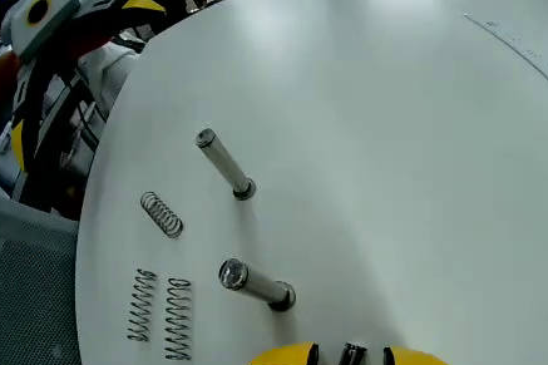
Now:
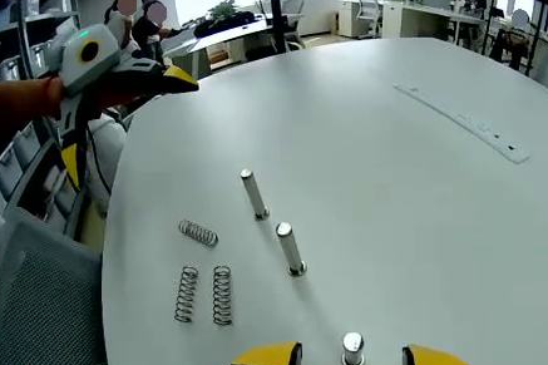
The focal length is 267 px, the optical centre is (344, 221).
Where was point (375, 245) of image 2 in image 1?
[412, 273]
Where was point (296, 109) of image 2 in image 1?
[328, 30]
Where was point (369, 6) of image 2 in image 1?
out of view
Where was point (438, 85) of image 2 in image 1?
[519, 26]
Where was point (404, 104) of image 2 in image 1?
[478, 39]
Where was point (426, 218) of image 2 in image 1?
[502, 233]
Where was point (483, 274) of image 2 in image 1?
out of view
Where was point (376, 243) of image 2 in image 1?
[415, 270]
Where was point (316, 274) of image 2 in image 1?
[308, 310]
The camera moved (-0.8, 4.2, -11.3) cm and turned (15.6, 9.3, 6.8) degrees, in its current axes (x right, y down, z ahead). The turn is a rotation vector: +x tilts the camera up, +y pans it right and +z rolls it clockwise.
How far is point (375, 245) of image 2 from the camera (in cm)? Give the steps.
In image 1: (412, 273)
Lens distortion: small
Without the rotation = (412, 273) rotated by (-15.6, -9.3, -6.8) degrees = (382, 345)
Disparity in y = 345 - 245 = 100 px
Pixels from centre = 345 - 221 = 124 px
Depth = (focal length · move down - pixels from centre · move ahead) / disparity = (267 · 4.2 - 124 · (-11.3)) / 100 = (1121.4 - (-1401.2)) / 100 = 2522.6 / 100 = 25.2 cm
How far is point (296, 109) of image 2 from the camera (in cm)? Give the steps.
In image 1: (328, 30)
Lens distortion: too large to triangulate
Estimated depth ≈ 43.2 cm
